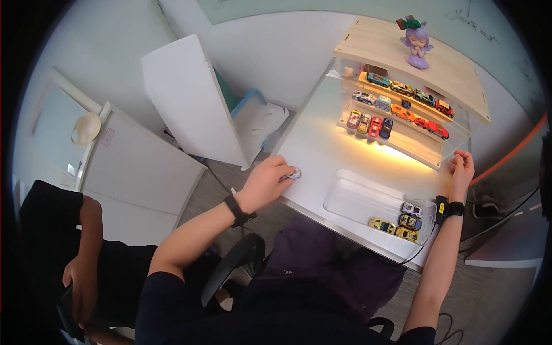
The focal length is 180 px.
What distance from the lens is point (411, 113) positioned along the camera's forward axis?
14.18 inches

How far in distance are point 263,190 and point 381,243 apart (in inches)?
12.10

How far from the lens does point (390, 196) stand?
378mm

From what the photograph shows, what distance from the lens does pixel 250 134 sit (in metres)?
1.362

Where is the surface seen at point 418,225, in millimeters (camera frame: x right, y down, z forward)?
(321, 118, 321)

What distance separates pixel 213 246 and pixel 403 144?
120.7 cm

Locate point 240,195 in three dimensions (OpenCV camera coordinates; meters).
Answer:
(-0.095, 0.043, 0.376)

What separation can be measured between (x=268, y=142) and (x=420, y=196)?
118.0 cm

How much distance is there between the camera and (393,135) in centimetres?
40.5

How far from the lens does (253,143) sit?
1.364 m

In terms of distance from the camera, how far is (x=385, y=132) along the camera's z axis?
1.318ft

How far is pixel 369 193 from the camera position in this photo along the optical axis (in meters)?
0.396

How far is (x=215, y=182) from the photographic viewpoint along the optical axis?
4.588ft

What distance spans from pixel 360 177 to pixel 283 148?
0.311m

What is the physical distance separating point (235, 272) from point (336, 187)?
1044 mm

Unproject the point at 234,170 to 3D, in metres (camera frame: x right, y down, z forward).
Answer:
(-0.411, -0.046, 1.427)

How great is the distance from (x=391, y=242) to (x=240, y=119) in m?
1.332

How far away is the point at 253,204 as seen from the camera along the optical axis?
37.1 centimetres
